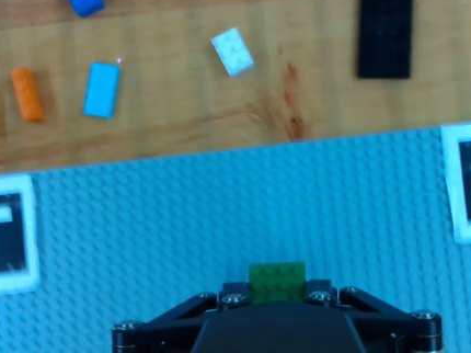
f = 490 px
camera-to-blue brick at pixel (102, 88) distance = 12in.
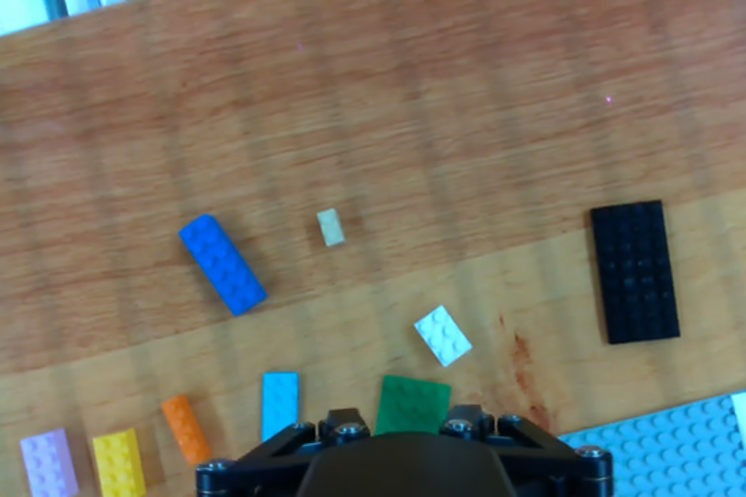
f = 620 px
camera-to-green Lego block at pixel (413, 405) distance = 11in.
